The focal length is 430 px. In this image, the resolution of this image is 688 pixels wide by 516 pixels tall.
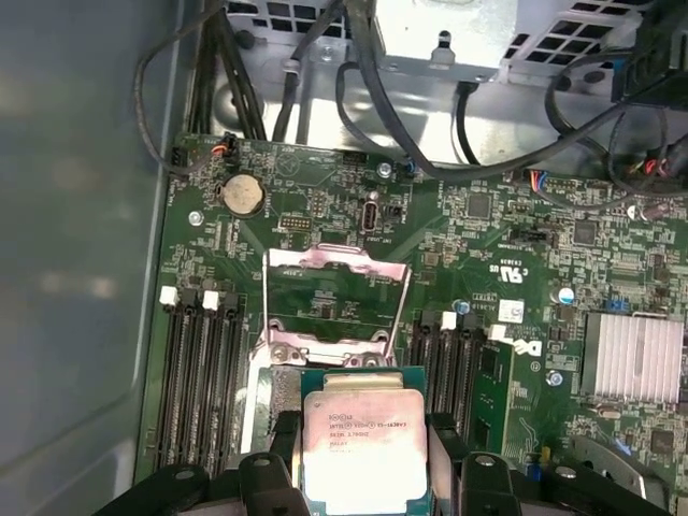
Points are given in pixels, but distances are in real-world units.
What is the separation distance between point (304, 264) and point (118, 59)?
11.9 cm

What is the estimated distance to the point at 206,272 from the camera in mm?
220

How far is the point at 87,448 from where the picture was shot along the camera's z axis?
17.4cm

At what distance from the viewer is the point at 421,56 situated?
5.60 inches

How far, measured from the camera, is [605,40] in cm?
20.6

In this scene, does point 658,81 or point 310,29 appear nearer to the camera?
point 658,81

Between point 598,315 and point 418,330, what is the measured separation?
0.092 meters

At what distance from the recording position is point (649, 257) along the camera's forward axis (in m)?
0.225

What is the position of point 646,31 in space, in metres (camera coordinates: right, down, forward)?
(0.125, -0.094, 0.172)

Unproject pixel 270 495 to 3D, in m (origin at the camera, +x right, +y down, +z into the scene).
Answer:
(-0.015, 0.050, 0.092)

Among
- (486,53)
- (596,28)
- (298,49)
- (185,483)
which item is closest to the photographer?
(185,483)

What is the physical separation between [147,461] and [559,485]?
0.195 m

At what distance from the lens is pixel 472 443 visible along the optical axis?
0.689 ft

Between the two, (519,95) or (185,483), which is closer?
(185,483)

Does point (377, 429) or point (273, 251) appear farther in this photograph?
point (273, 251)

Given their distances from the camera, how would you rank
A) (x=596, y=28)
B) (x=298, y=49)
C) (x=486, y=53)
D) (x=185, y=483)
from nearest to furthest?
(x=185, y=483), (x=486, y=53), (x=596, y=28), (x=298, y=49)

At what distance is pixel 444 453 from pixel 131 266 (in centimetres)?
15.6

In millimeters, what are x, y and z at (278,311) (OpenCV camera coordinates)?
(-32, 25, 220)

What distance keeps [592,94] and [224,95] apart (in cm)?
21.0

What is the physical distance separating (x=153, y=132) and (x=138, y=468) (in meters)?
0.168

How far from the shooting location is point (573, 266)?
8.83 inches

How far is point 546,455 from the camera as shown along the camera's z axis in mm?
211

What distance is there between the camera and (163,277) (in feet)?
0.719
